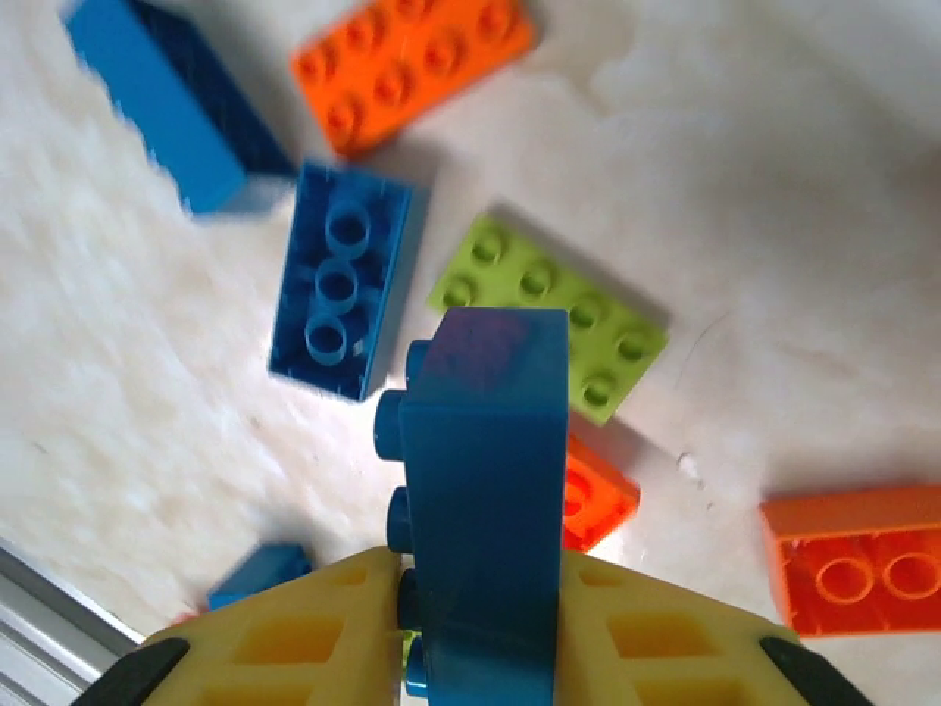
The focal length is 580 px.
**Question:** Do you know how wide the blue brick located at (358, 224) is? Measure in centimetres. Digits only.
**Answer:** 3.5

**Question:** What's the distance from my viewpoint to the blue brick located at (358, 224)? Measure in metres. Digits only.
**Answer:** 0.161

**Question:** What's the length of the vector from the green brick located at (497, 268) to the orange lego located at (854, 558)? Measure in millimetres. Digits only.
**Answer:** 122

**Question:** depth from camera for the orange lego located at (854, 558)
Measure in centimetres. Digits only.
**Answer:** 14.9

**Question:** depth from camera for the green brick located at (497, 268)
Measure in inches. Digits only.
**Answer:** 6.4

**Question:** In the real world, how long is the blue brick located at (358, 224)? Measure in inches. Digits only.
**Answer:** 2.5

